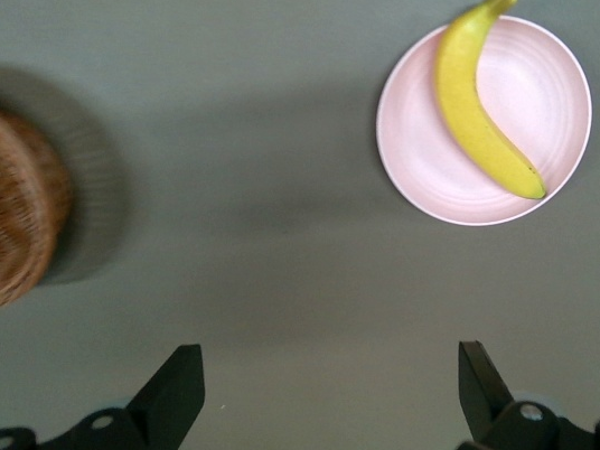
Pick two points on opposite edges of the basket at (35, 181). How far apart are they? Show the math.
Physical span ~ 16.2 cm
Edge pixels: (35, 129), (35, 284)
Apparent span = 284 - 129 = 155 px
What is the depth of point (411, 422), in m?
0.547
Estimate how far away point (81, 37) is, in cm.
42.5
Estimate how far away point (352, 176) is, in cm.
45.2
